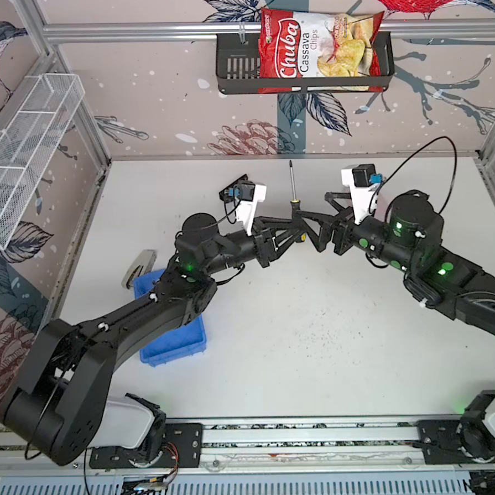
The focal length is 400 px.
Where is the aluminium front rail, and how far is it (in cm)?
(397, 446), 75.9 cm
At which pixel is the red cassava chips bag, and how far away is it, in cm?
(293, 45), 89.2 cm
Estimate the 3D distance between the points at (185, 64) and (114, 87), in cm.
22.6
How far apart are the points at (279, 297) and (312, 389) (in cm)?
20.8
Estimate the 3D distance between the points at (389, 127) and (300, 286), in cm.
56.4
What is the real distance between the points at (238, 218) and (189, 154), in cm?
62.0
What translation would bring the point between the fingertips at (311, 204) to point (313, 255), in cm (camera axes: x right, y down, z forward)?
-0.3, 8.2, -6.1
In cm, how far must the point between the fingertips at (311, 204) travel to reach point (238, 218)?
13.4
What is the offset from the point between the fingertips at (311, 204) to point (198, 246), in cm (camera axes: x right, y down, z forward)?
-18.3, 6.1, -11.5
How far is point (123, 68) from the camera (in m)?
1.060
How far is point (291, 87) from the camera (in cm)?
92.0
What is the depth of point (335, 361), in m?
0.852
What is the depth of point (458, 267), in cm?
57.1
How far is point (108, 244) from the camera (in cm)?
105.3
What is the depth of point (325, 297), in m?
0.946
